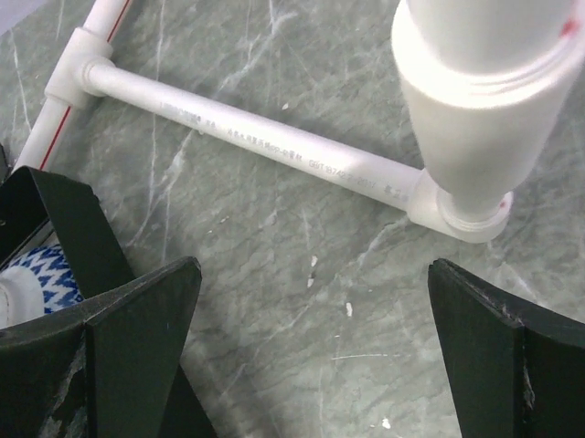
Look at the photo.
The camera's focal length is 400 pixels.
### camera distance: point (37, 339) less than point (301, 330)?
yes

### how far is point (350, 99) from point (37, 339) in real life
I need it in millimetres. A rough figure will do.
239

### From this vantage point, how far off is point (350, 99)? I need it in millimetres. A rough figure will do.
272

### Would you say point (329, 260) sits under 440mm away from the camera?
yes

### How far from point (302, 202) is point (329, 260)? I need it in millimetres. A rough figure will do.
46

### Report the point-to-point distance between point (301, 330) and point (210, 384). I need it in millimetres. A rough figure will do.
78

